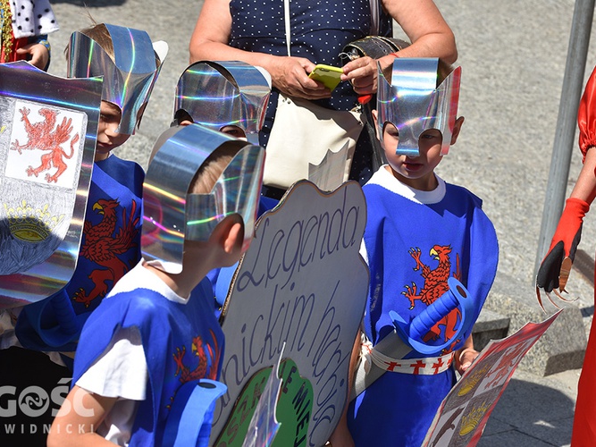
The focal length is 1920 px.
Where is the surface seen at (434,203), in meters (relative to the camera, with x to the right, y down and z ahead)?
(0.38, -0.06, 5.39)

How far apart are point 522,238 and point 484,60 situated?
5.39 metres

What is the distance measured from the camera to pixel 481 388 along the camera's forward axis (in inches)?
192

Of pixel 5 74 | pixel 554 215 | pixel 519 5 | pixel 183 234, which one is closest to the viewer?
pixel 183 234

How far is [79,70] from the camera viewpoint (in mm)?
5043

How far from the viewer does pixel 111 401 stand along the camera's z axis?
130 inches

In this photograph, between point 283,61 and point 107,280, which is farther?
point 283,61

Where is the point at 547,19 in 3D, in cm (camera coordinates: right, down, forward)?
(247, -202, 1902)

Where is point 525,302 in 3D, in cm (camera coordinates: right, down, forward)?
(112, 39, 941)

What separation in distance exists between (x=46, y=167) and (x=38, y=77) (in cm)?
21

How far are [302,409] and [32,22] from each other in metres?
2.52

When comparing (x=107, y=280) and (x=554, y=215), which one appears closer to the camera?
(x=107, y=280)

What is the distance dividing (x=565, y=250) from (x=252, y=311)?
2.19 metres

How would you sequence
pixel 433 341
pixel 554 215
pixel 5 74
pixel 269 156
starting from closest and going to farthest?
pixel 5 74 → pixel 433 341 → pixel 269 156 → pixel 554 215

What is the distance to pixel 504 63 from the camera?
17.2 m

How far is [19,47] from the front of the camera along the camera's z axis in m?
6.68

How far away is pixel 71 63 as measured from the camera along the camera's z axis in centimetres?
511

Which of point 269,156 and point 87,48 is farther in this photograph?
point 269,156

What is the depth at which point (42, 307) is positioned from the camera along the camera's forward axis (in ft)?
14.6

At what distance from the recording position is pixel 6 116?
4496 mm

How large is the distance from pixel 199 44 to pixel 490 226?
1496 millimetres

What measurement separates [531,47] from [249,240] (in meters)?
14.7

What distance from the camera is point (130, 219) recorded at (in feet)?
16.3
